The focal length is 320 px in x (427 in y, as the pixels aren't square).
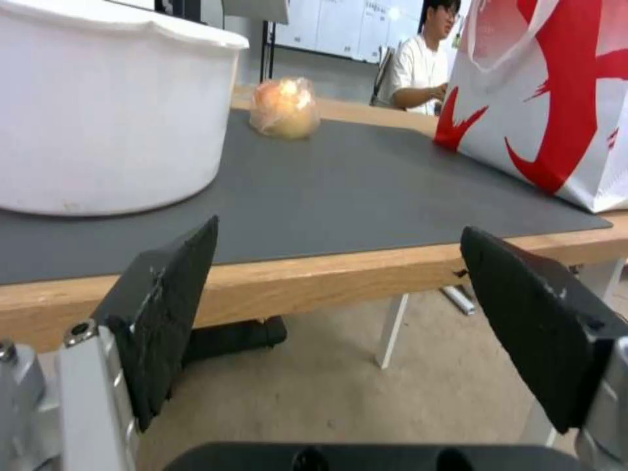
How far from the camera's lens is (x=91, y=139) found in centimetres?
18.3

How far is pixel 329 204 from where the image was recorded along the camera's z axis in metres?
0.301

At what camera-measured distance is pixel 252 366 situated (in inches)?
47.44

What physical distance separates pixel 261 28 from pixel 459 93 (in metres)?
2.559

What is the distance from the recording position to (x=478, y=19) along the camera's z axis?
0.517m

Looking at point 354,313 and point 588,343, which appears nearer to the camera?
point 588,343

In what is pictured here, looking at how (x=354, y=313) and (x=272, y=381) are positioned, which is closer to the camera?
(x=272, y=381)

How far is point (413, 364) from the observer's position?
1372 mm

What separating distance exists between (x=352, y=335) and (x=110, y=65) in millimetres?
1365

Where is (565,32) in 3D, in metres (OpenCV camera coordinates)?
(0.337, -0.204, 0.416)

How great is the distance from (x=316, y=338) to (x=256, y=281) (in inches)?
48.26

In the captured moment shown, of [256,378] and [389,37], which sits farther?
[389,37]

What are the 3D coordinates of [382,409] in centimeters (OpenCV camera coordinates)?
(25.6, 48.2, 116.2)

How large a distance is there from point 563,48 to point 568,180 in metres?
0.136

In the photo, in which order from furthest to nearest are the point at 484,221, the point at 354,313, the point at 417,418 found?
1. the point at 354,313
2. the point at 417,418
3. the point at 484,221

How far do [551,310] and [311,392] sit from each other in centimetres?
116.2

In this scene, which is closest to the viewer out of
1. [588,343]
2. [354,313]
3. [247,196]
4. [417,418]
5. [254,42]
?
[588,343]

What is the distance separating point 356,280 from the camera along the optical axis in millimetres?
229

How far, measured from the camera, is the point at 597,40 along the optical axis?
0.400m

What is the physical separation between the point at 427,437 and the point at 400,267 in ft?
3.478

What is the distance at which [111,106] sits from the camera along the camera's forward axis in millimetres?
180

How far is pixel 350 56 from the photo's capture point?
3.052 metres

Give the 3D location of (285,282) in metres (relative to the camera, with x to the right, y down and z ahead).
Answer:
(-0.018, 0.023, 0.206)
